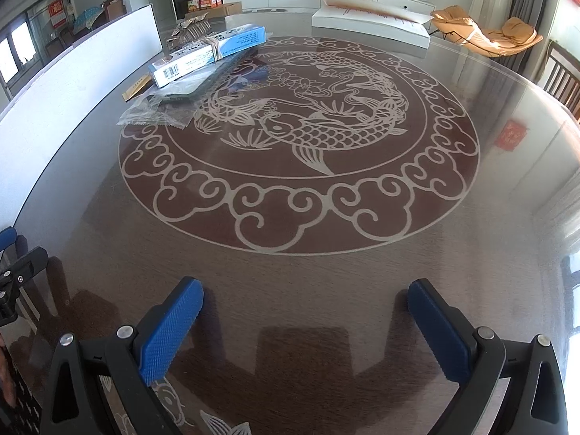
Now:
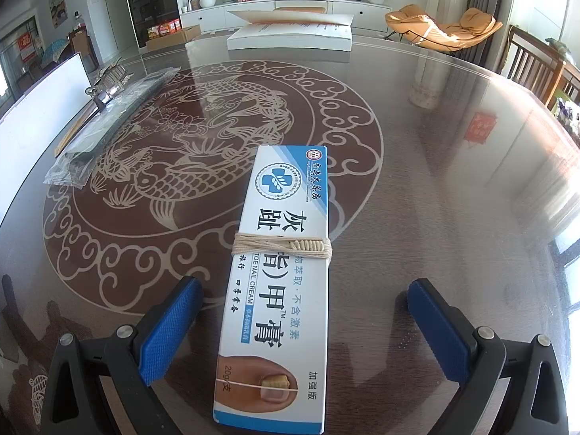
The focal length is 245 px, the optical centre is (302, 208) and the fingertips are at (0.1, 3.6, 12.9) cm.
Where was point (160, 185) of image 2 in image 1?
[298, 133]
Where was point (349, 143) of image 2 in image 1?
[455, 129]
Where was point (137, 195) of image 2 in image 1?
[271, 140]
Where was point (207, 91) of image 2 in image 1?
[313, 59]
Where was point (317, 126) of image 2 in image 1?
[428, 110]
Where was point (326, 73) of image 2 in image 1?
[416, 66]
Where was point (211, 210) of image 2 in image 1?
[362, 163]
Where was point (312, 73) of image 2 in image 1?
[405, 63]
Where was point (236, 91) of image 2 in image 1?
[344, 65]
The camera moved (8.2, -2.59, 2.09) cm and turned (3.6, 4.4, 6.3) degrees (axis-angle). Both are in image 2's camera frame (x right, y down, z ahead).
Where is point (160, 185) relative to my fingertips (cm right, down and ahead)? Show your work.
Same point in image 1: (298, 133)
Lens distortion: too large to triangulate
Estimated depth ~ 15.6 cm
Right of the camera ~ -10.4 cm
Down from the camera ~ -1.7 cm
Offset = (right, down, depth) - fingertips = (-10.4, -1.7, 15.6) - (0.1, 3.6, 12.9) = (-10.5, -5.3, 2.7) cm
Between the fingers? no
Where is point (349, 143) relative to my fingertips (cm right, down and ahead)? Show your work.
Same point in image 1: (455, 129)
Lens distortion: too large to triangulate
Estimated depth ~ 17.9 cm
Right of the camera ~ 3.6 cm
Down from the camera ~ -5.0 cm
Offset = (right, down, depth) - fingertips = (3.6, -5.0, 17.9) - (0.1, 3.6, 12.9) = (3.5, -8.6, 5.0) cm
Between the fingers? no
